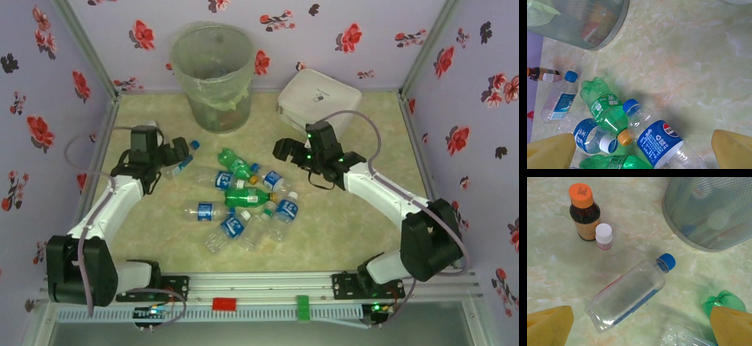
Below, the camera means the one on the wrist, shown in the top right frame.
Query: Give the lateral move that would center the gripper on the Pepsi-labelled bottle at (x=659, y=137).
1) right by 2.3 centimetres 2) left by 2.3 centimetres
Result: 1
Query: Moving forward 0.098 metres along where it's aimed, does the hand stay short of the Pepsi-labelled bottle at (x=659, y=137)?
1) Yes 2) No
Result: 2
